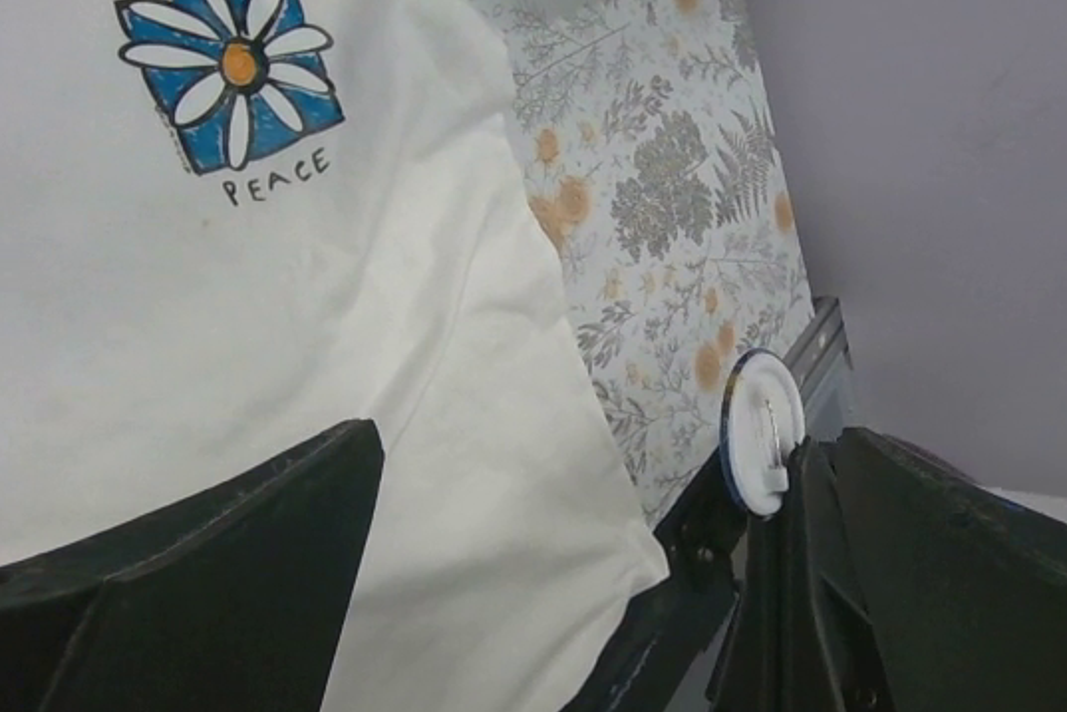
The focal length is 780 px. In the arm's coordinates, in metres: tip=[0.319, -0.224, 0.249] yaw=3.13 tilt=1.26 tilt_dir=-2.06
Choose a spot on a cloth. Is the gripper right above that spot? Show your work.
Cloth: at (267, 237)
Spot straight below the gripper: (100, 440)
Gap right in the image: about 0.055 m
Gap up in the image: about 0.086 m
Image right, in the arm's axes = (cos(yaw), sin(yaw)) = (cos(3.13), sin(3.13)) = (-1.000, 0.012)
Image up, in the arm's axes = (-sin(yaw), cos(yaw)) = (-0.012, -1.000)
Move = gap right * image right + gap up * image up = 0.055 * (-1.000, 0.012) + 0.086 * (-0.012, -1.000) = (-0.056, -0.085) m
New position = tip + move = (0.319, -0.224) + (-0.056, -0.085) = (0.263, -0.309) m
Distance to move = sqrt((-0.056)^2 + (-0.085)^2) = 0.102 m
Lined up (within 0.02 m)? 0.102 >= 0.02, so no
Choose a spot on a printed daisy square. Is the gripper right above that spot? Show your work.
Printed daisy square: at (227, 54)
Spot straight below the gripper: (100, 440)
Gap right in the image: about 0.030 m
Gap up in the image: about 0.156 m
Image right, in the arm's axes = (cos(yaw), sin(yaw)) = (cos(3.13), sin(3.13)) = (-1.000, 0.012)
Image up, in the arm's axes = (-sin(yaw), cos(yaw)) = (-0.012, -1.000)
Move = gap right * image right + gap up * image up = 0.030 * (-1.000, 0.012) + 0.156 * (-0.012, -1.000) = (-0.032, -0.156) m
New position = tip + move = (0.319, -0.224) + (-0.032, -0.156) = (0.287, -0.380) m
Distance to move = sqrt((-0.032)^2 + (-0.156)^2) = 0.159 m
Lined up (within 0.02 m)? 0.159 >= 0.02, so no
